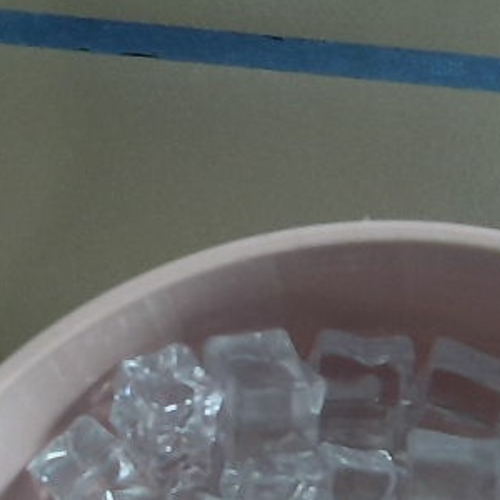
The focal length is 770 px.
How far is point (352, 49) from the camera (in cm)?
22.7
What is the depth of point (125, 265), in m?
0.229
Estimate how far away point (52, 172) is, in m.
0.229
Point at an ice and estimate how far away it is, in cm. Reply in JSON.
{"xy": [365, 370], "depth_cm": 18.3}
